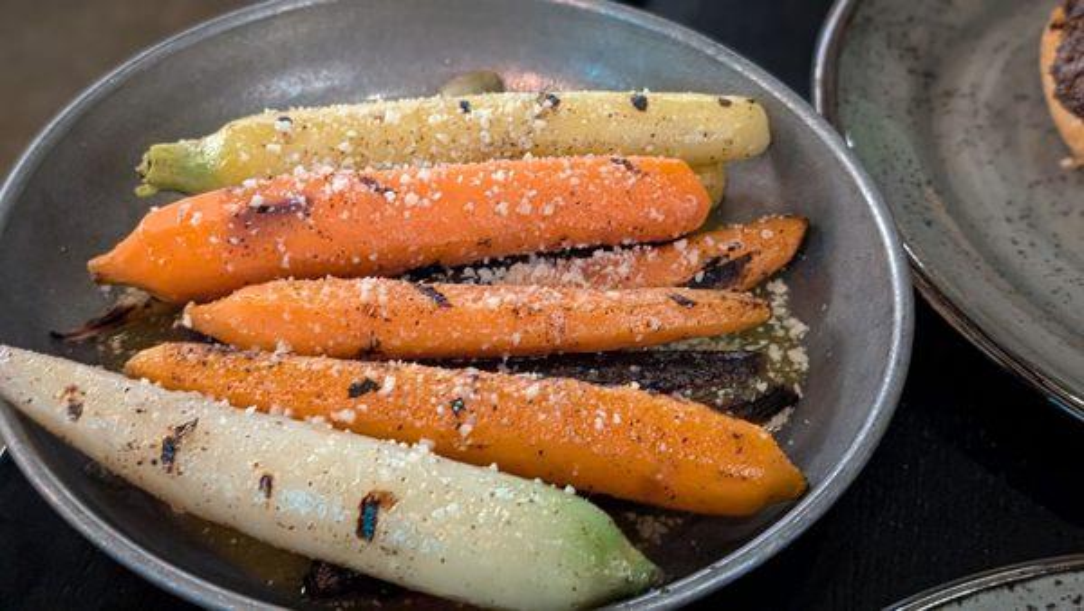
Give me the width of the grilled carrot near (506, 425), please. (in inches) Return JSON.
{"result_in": 0.8}
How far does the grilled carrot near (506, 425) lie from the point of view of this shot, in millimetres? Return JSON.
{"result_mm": 362}
